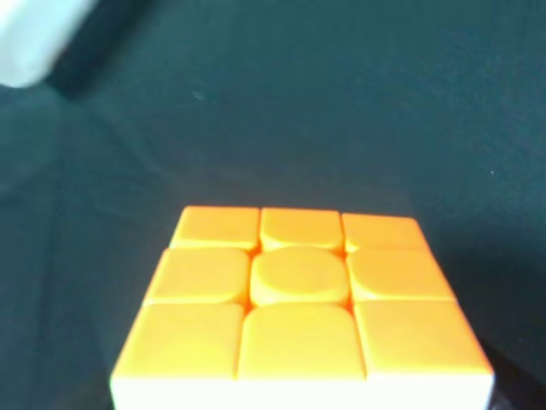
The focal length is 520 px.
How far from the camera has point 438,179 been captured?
0.258m

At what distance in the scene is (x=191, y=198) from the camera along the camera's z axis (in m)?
0.280

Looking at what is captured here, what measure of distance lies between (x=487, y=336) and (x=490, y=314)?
0.012 metres

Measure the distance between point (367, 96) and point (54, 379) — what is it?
0.251 metres

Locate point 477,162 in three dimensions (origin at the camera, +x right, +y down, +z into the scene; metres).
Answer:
(0.098, -0.021, 0.253)

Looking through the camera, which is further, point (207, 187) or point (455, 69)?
point (207, 187)

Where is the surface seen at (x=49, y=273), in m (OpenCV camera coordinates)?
(-0.131, 0.039, 0.303)

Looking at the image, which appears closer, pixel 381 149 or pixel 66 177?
pixel 381 149

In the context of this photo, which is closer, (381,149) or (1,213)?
(381,149)

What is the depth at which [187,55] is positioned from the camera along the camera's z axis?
26.1 cm

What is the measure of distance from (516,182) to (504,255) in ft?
0.123

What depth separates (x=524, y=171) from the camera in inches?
9.90

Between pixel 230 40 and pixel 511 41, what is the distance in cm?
13.0

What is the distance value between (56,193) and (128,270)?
0.189 ft

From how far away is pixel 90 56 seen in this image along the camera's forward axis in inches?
10.55

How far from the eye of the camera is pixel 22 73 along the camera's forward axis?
24.6cm

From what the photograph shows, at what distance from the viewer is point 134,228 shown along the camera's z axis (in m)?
0.290

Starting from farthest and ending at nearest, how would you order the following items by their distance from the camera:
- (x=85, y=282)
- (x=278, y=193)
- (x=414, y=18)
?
(x=85, y=282) → (x=278, y=193) → (x=414, y=18)

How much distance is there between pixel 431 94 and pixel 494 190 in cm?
5.6

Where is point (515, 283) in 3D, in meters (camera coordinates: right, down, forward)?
(0.122, 0.039, 0.265)

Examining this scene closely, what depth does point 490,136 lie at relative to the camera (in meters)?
0.250

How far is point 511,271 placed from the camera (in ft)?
0.865

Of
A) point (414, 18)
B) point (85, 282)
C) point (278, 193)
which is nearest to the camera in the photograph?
point (414, 18)
